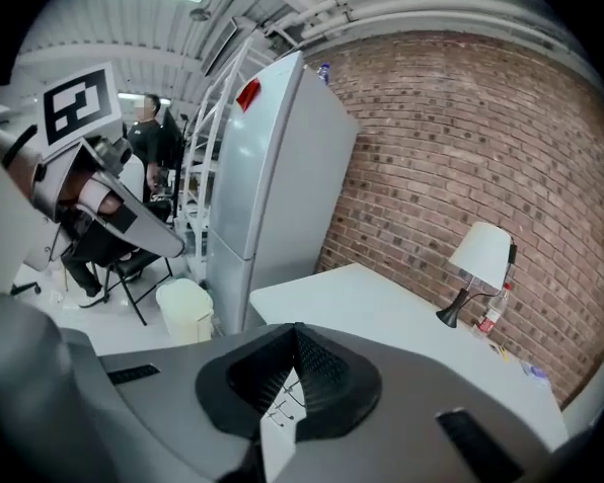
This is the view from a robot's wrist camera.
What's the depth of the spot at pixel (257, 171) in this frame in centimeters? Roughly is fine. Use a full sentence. Relative to the camera, the spot at pixel (257, 171) sits at a depth of 48 centimetres.
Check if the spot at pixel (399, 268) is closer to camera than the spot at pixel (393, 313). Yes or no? no
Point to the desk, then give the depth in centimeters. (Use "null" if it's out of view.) (395, 313), 39 centimetres
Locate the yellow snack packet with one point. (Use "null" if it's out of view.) null
